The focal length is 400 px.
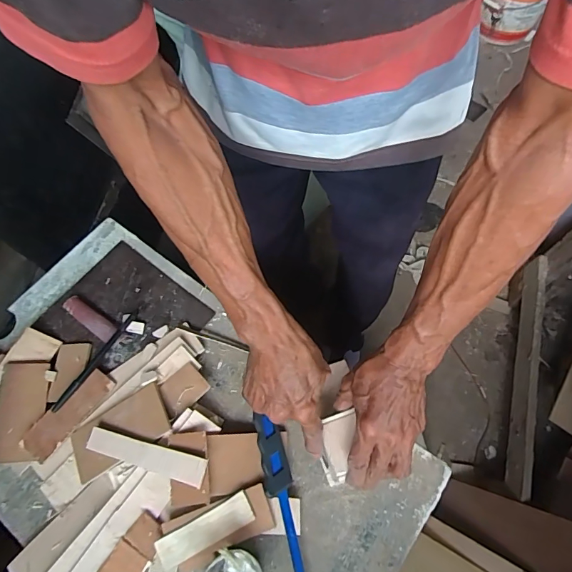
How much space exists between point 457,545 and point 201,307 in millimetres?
701

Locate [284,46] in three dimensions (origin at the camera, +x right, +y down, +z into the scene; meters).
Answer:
(-0.001, -0.149, 0.250)

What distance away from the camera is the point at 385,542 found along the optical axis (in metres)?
0.425

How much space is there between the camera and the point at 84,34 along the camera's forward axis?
21.7 cm

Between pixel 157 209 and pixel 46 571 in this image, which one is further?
pixel 46 571

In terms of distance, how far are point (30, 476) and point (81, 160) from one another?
62.8 centimetres

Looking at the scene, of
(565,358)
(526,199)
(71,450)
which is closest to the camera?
(526,199)

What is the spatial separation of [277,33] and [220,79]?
0.197 m

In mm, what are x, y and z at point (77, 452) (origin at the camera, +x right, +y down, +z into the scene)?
(-232, 185, 447)

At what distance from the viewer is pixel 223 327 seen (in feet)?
1.745

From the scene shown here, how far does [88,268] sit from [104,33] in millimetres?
408

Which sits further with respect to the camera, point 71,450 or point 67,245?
point 67,245

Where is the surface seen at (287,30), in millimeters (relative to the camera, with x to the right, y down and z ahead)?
(1, -148, 233)

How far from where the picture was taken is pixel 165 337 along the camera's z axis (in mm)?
514

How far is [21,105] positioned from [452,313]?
29.53 inches

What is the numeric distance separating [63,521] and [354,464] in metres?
0.314

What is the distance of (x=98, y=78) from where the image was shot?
9.59 inches

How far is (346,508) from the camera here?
440mm

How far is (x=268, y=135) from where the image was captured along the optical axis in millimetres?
446

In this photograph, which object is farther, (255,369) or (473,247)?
(255,369)

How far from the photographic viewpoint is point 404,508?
0.438m

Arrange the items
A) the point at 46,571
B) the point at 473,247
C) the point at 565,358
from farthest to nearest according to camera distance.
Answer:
the point at 565,358 > the point at 46,571 > the point at 473,247

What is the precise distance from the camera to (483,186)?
289 millimetres
